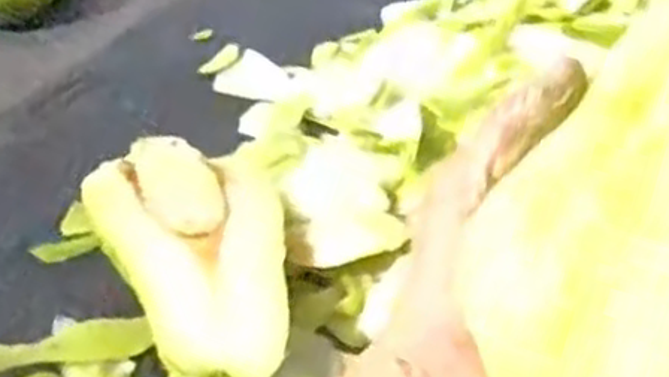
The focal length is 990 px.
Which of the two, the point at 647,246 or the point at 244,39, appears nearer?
the point at 647,246

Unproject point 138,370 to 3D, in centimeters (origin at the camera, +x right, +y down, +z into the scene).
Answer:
(-9.1, 8.3, 46.2)

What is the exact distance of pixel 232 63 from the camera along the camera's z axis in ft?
2.403

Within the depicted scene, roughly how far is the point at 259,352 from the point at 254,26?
1.429 ft

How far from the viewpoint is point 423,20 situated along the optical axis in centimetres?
69.0

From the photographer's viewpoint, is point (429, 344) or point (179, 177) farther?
point (179, 177)

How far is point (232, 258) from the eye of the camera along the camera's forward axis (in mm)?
472

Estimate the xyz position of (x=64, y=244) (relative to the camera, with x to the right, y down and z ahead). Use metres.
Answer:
(-0.145, 0.030, 0.533)

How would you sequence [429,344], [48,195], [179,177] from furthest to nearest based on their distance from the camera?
[48,195], [179,177], [429,344]

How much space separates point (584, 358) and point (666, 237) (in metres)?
0.038

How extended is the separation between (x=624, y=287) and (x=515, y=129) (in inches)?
2.37

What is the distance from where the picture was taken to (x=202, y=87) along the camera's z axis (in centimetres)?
75.4

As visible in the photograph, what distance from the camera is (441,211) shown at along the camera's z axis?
301 mm

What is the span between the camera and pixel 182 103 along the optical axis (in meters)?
0.737

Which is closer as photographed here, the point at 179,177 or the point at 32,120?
the point at 179,177

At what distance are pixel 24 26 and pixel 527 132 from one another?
2.151 feet

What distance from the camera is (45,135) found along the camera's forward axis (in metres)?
0.656

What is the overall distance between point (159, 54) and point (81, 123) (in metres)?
0.099

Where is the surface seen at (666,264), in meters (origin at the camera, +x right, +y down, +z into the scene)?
(0.086, 0.019, 0.258)

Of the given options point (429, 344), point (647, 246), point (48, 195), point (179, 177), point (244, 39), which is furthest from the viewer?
point (244, 39)

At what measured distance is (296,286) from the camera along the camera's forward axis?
49.9 centimetres

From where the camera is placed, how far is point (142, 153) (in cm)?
53.3

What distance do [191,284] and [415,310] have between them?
174 mm
